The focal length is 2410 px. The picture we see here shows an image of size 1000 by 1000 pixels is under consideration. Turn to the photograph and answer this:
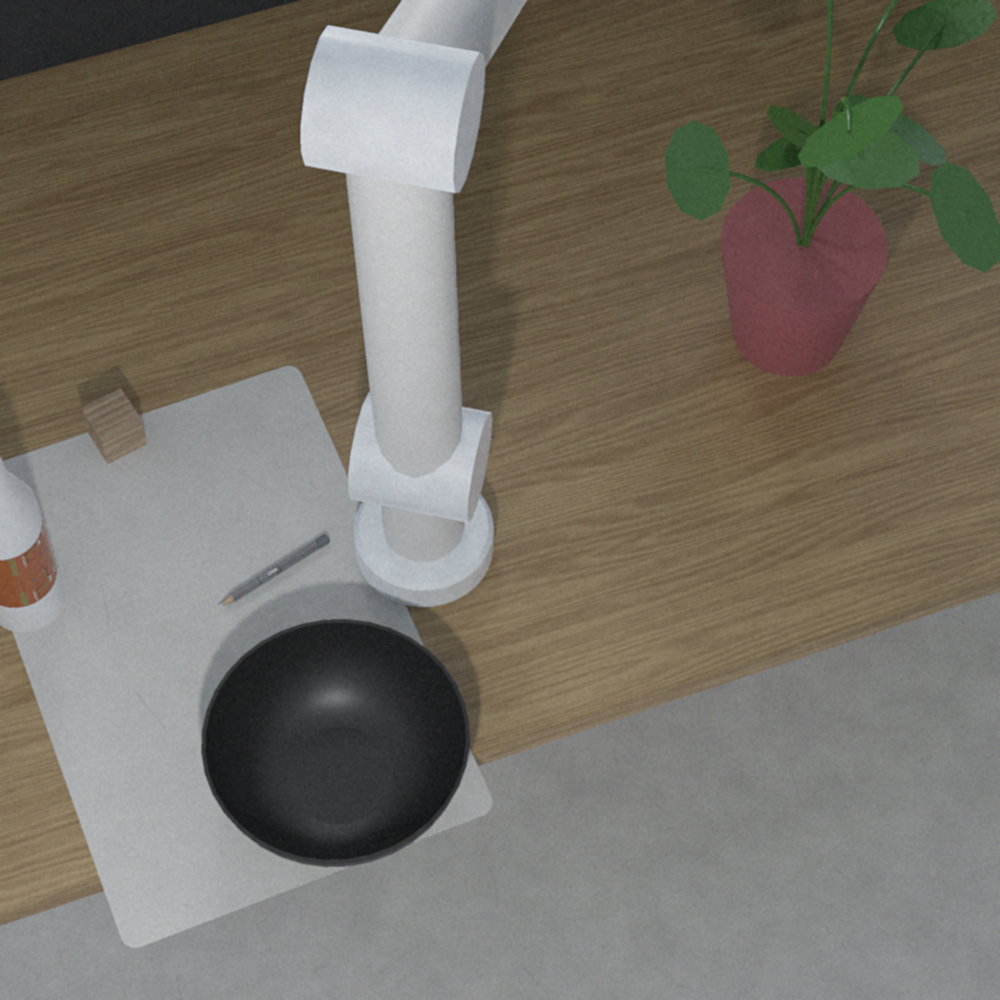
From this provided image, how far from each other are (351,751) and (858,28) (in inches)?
33.45

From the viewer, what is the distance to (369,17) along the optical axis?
2.21m

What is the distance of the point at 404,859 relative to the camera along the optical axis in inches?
103.97

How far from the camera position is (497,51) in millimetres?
2188

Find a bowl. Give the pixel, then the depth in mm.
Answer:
(335, 742), 1833 mm

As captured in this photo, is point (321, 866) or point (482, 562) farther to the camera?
point (482, 562)

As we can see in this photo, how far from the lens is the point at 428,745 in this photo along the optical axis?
181.5 centimetres

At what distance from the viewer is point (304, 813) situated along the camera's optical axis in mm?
1803

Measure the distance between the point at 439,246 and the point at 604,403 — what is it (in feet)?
1.67

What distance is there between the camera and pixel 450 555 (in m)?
1.88

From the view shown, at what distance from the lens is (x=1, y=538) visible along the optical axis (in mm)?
1762

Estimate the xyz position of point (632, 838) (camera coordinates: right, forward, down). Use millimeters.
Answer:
(146, 2655, 372)

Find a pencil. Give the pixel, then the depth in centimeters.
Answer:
[276, 570], 190.3 centimeters

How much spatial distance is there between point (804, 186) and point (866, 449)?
0.722 feet

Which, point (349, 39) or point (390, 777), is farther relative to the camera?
point (390, 777)

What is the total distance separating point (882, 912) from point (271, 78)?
1.12m

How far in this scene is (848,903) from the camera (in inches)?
103.09

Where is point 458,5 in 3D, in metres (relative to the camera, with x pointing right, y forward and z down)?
(-0.025, 1.449, -0.297)

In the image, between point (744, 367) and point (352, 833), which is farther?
point (744, 367)
